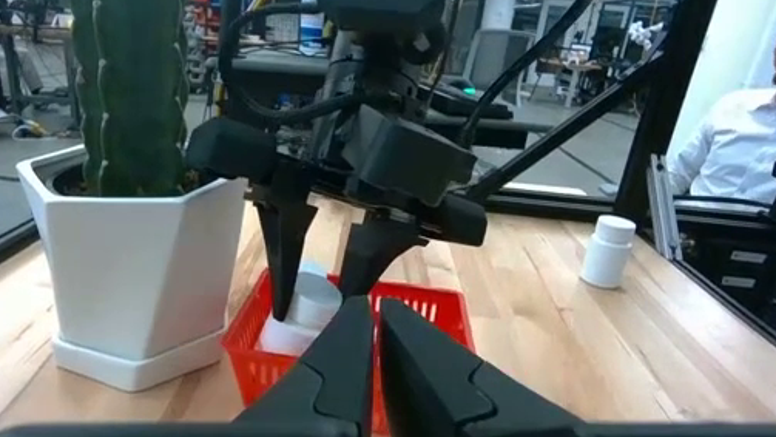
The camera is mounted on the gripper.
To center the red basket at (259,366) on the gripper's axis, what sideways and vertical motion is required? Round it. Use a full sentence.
Centering the claw on the red basket means moving it 6 centimeters left and 14 centimeters down.
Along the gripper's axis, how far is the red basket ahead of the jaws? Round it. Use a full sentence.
The approach-axis offset between the TCP and the red basket is 18 centimeters.
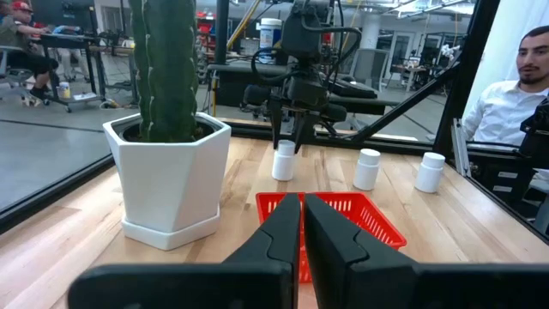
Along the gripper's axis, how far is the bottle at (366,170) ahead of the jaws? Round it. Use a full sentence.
The approach-axis offset between the TCP and the bottle at (366,170) is 39 centimeters.
